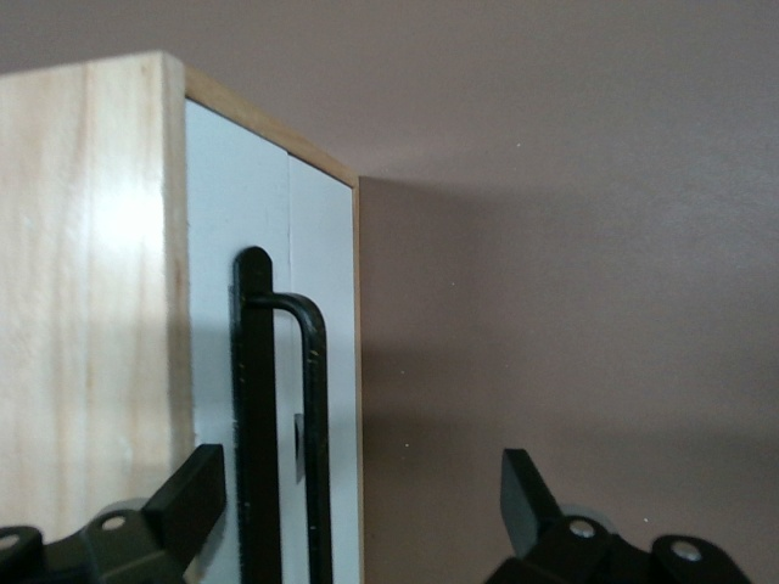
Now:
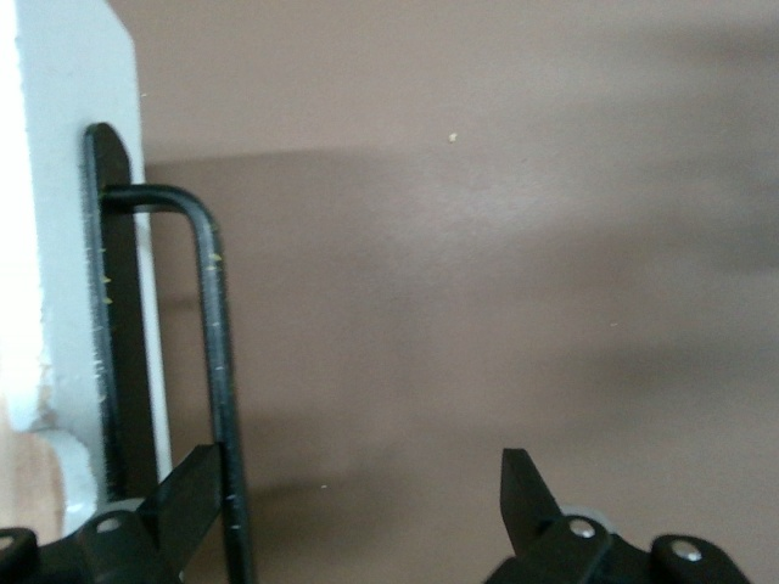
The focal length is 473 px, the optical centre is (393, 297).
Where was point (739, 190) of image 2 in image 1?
out of view
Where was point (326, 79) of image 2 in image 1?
[700, 133]
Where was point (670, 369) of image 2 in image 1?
out of view
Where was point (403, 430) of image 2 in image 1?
[736, 488]
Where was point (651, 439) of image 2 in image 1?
out of view
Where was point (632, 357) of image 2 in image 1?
out of view
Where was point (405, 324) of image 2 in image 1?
[755, 387]
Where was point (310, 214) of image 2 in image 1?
[666, 268]
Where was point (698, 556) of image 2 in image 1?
on the gripper
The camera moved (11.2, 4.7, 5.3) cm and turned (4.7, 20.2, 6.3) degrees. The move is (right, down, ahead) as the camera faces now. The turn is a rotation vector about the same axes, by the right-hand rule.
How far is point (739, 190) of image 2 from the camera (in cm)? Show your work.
In image 1: out of view, so can't triangulate
Estimated depth ≈ 32.5 cm
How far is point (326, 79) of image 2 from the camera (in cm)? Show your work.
In image 1: (700, 133)
Lens distortion: small
Corrected for the turn = (700, 133) rotated by (-4.7, -20.2, -6.3) degrees = (482, 175)
Disparity in x = 482 - 326 = 156 px
Pixels from centre = 482 - 393 = 89 px
Depth = (focal length * move right - pixels from centre * move ahead) / disparity = (473 * 11.2 - 89 * 5.3) / 156 = (5297.6 - 471.7) / 156 = 4825.9 / 156 = 30.9 cm
